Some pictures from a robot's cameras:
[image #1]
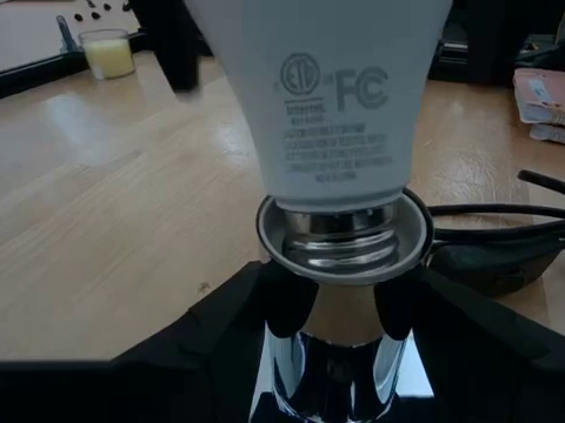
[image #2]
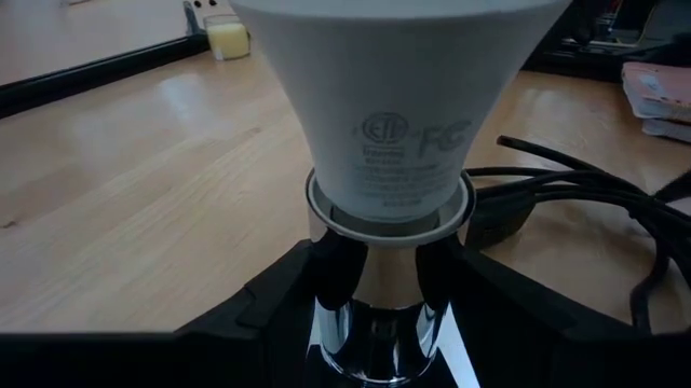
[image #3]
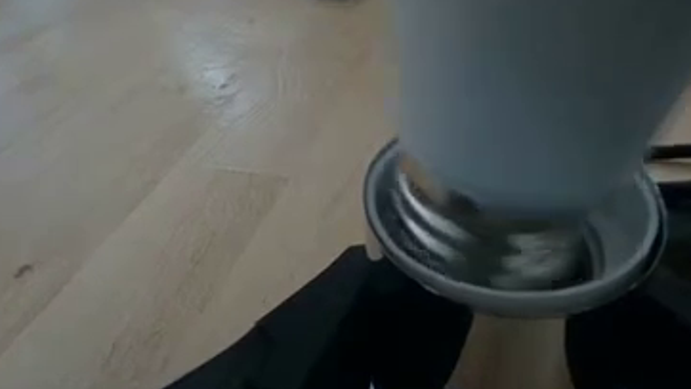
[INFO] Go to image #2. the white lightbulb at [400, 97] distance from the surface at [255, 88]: 0.336 m
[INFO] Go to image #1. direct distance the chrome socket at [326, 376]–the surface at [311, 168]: 0.057 m
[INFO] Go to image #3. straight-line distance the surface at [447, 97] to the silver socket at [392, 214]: 0.024 m
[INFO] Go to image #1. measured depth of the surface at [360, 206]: 0.076 m
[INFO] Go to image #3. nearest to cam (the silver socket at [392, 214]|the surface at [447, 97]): The surface at [447, 97]
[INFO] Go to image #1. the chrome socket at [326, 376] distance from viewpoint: 0.098 m
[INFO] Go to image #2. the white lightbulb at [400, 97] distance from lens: 0.051 m
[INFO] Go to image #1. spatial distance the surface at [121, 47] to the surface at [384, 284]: 0.451 m
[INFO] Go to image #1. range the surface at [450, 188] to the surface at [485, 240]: 0.084 m
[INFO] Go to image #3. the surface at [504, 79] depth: 0.058 m
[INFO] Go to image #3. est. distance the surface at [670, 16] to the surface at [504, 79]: 0.016 m
